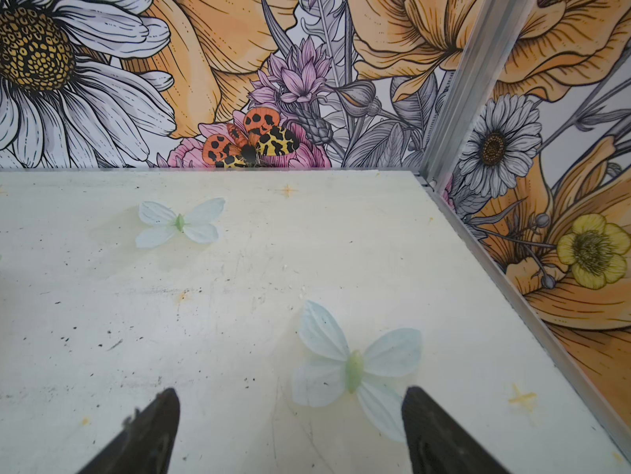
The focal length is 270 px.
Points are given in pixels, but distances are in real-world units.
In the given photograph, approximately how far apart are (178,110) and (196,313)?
28.7 centimetres

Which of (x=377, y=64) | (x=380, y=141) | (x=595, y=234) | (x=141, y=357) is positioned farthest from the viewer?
(x=380, y=141)

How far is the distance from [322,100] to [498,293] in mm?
314

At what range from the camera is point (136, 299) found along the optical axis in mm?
222

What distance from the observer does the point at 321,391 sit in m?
0.188

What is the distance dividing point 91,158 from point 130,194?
0.445 ft

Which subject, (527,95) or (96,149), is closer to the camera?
(527,95)

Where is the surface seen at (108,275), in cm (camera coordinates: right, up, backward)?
(-19.9, -3.4, -23.6)

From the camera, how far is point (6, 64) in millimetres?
302

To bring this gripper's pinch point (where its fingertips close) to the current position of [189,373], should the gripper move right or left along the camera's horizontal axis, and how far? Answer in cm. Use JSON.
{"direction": "left", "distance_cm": 8.4}

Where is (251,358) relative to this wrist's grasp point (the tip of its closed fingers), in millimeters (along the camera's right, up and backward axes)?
(-41, -34, -107)

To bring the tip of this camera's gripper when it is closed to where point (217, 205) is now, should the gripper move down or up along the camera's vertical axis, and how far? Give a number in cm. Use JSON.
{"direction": "up", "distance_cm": 9.0}

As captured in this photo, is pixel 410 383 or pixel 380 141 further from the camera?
pixel 380 141

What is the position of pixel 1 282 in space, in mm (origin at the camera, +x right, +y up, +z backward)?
(-288, -38, -217)

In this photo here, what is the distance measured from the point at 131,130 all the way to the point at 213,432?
39.4 centimetres

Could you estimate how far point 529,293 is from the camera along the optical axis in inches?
13.03

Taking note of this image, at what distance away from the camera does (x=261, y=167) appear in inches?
17.38

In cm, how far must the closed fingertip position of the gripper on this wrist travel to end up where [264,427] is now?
10.1

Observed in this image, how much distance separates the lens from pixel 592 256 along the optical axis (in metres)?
0.273

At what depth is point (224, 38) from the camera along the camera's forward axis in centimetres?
32.7

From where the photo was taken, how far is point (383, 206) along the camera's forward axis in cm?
36.1

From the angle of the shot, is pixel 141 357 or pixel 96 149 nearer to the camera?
pixel 141 357

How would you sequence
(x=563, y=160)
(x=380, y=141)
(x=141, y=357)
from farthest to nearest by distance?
(x=380, y=141), (x=563, y=160), (x=141, y=357)

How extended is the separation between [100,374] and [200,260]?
0.118m

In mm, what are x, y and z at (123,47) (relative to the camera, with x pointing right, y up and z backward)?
(-235, 216, -314)

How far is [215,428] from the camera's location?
0.163 meters

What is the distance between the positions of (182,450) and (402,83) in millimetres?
458
